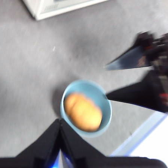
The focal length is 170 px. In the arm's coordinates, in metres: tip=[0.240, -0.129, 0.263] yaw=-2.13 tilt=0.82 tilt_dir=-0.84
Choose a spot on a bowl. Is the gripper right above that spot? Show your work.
Bowl: pixel (101, 93)
Where the gripper would land: (24, 154)
Offset right in the image ≈ 0.163 m
Offset up in the image ≈ 0.130 m
Image right, in the arm's axes = (cos(yaw), sin(yaw)) = (cos(-2.13), sin(-2.13)) = (-0.531, -0.848)
Image up, in the arm's axes = (-sin(yaw), cos(yaw)) = (0.848, -0.531)
Move = offset right · image right + offset up · image up = 0.163 · (-0.531, -0.848) + 0.130 · (0.848, -0.531) = (0.024, -0.207) m
New position = tip + move = (0.240, -0.129) + (0.024, -0.207) = (0.264, -0.336) m
Length of the move = √(0.024² + (-0.207)²) = 0.208 m
Lined up (within 0.02 m)? 0.208 ≥ 0.02, so no
